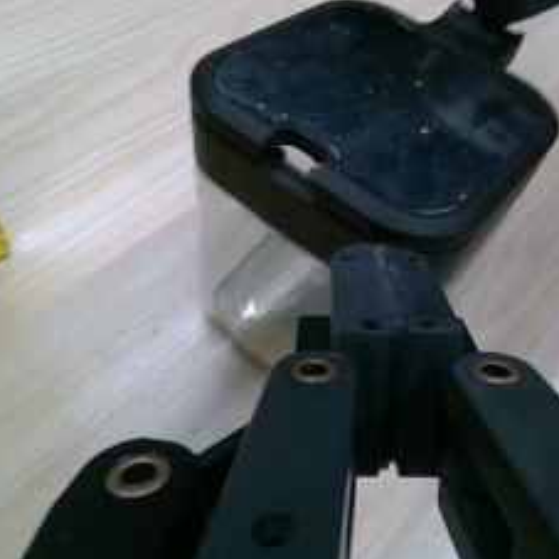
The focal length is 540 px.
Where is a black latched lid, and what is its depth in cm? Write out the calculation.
Location: (360, 87)
Endpoints: (196, 130), (555, 123)
Apparent span = √((555 − 196)² + (130 − 123)²) = 359 px
Actual span ≈ 8.6 cm
Distance from the camera = focal length × actual span ÷ apparent span = 540 × 8.6 ÷ 359 = 12.9 cm
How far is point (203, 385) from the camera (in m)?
0.169
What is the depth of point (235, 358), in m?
0.177
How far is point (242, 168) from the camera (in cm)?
11.6
